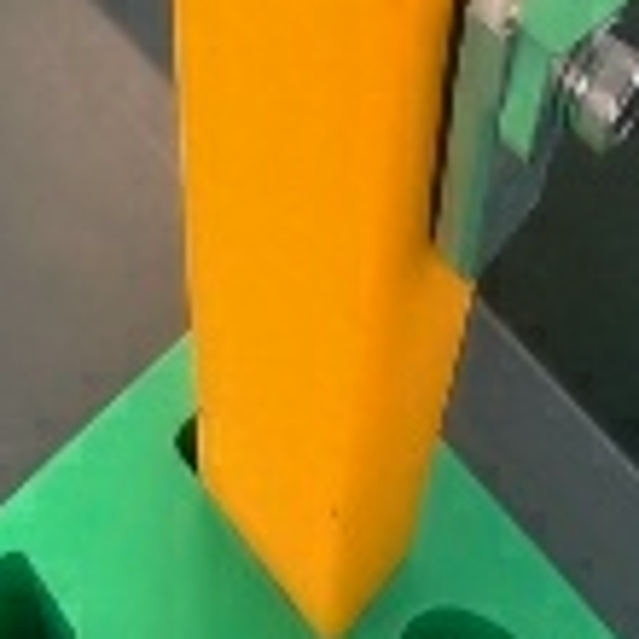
1. From this vantage point, how far off is the spot at (x=55, y=188)?
Roughly 0.341 metres.
2. How far is the spot at (x=281, y=20) from where the picture was taken?
Roughly 0.124 metres.
3. Quick one: depth of the spot at (x=136, y=496)?
Roughly 0.235 metres.
4. Could you estimate how far the spot at (x=537, y=287) is from the camera?
Roughly 0.320 metres.
5. Tell me which of the spot at (x=241, y=618) and the spot at (x=310, y=206) is more distant from the lens.
The spot at (x=241, y=618).
6. Determine the distance from the spot at (x=55, y=188) to the spot at (x=2, y=270).
Roughly 0.033 metres.
